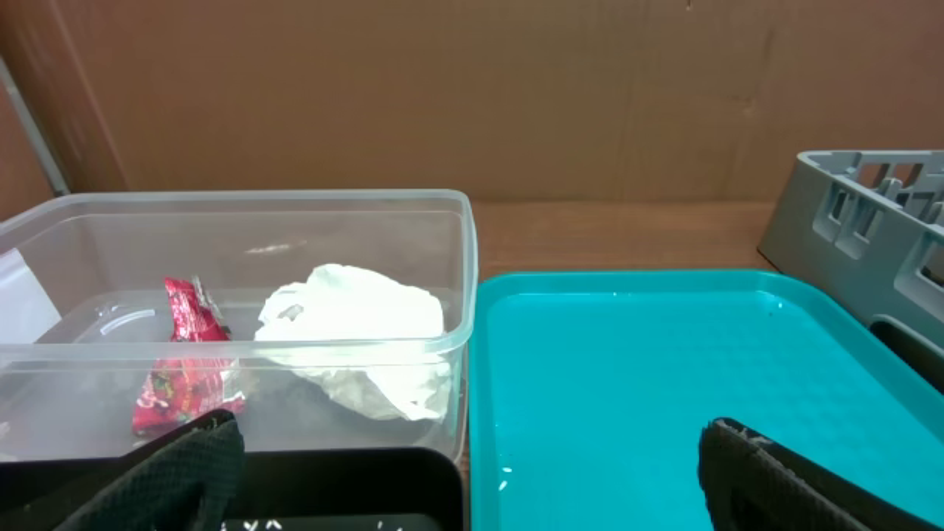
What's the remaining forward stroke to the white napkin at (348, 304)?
Approx. 0.223 m.
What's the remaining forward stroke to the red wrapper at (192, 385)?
Approx. 0.160 m.
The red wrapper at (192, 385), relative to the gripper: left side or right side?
Hmm, left.
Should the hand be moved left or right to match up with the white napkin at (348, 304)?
Looks like left.
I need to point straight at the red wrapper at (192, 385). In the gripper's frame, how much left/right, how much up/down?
To line the gripper up with the red wrapper at (192, 385) in its own frame, it should move 0.175 m left and 0.122 m down.
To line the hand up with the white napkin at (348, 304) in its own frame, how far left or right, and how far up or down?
The gripper should go 0.091 m left and 0.101 m down.
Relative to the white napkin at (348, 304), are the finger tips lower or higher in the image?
The finger tips are lower in the image.
